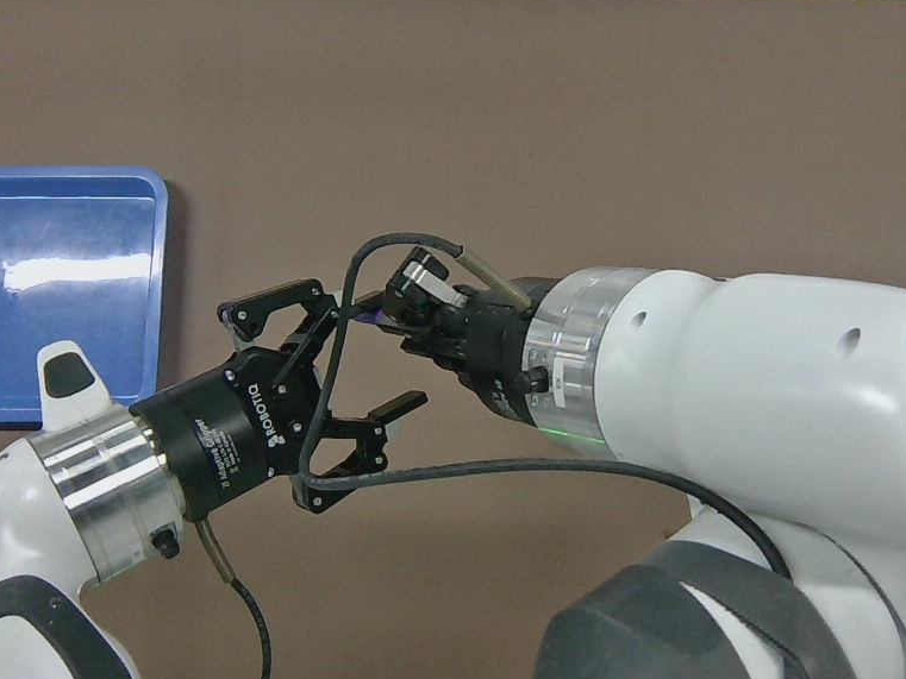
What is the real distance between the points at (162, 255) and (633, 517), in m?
0.567
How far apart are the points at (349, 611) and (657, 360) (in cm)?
64.6
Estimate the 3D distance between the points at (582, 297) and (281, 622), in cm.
64.0
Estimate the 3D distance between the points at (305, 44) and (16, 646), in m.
0.722
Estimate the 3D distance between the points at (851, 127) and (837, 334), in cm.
74.9
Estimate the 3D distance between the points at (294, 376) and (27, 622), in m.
0.185
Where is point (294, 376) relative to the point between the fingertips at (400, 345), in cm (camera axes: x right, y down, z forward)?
-5.5, 1.6, -6.6
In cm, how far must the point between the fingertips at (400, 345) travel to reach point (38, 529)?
24.1
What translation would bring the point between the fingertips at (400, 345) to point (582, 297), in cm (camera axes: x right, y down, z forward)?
11.2, -3.1, -22.1
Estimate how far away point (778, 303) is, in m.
0.278
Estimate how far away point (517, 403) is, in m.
0.384
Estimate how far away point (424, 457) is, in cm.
85.3
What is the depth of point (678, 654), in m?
0.254
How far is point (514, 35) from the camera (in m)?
0.928
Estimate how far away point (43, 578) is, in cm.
39.3
